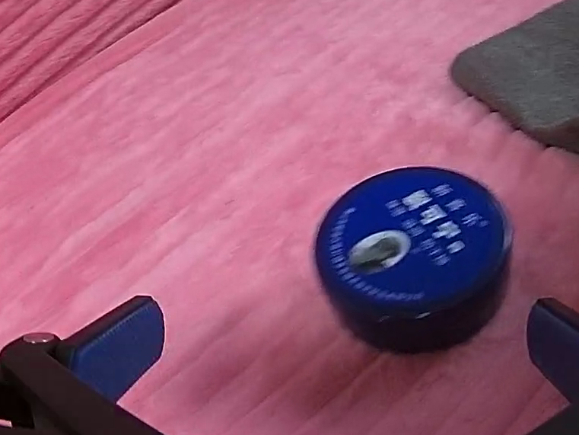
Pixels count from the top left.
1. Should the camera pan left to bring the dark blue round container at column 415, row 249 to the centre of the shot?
No.
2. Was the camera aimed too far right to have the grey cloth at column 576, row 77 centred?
No.
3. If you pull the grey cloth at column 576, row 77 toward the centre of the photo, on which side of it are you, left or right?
Left.
